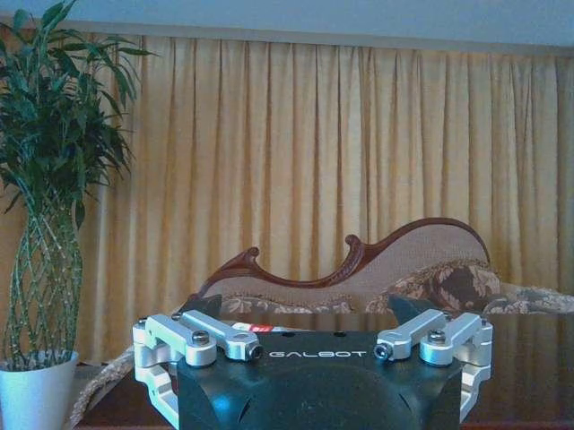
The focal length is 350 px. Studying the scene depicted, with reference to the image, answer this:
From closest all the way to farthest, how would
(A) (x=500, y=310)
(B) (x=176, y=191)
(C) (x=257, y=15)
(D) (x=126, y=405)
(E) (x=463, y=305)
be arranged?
(D) (x=126, y=405) < (A) (x=500, y=310) < (E) (x=463, y=305) < (C) (x=257, y=15) < (B) (x=176, y=191)

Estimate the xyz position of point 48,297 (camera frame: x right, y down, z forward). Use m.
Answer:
(-1.267, 0.415, 1.855)

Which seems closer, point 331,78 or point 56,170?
point 56,170

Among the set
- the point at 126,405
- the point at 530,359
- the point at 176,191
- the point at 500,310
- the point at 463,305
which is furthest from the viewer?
the point at 176,191

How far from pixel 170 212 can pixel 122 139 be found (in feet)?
2.139

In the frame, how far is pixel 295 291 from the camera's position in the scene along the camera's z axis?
6.264 ft

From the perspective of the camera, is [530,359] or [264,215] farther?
[264,215]

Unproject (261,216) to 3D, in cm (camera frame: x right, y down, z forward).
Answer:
(-18.9, -2.3, 248.9)

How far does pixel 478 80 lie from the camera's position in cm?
266.4

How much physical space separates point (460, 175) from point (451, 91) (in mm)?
636

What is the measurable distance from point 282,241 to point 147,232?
939mm

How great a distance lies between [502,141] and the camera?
8.690ft

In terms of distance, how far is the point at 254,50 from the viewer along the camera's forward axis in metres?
2.531

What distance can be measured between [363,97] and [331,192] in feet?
2.417

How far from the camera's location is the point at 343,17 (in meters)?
2.128

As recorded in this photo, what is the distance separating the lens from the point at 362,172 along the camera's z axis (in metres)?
2.511

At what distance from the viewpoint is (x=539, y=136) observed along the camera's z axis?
8.815ft

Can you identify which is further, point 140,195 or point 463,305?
point 140,195

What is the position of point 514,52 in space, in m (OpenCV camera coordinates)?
(1.694, -1.255, 2.626)

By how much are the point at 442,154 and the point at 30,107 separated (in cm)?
255.0

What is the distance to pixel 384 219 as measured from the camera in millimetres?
2580

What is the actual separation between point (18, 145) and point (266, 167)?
1.407 m

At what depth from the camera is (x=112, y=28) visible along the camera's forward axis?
236.3 cm
